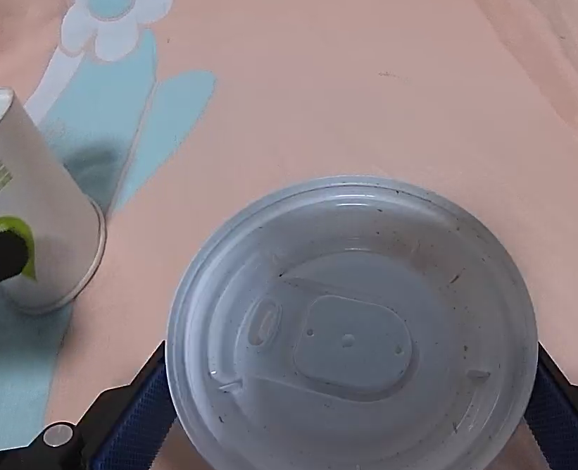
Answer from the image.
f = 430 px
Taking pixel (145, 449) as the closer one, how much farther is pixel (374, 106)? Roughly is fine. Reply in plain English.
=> 5 inches, approximately.
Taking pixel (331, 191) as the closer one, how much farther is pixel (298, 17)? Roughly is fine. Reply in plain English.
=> 6 inches, approximately.
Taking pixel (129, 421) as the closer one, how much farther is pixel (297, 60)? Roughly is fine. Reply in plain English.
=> 7 inches, approximately.
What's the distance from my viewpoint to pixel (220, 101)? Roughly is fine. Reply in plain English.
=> Its depth is about 10 inches.
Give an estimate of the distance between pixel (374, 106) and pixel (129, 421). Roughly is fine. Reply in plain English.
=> They're about 8 inches apart.
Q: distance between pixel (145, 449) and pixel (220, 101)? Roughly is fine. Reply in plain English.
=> It's about 8 inches.
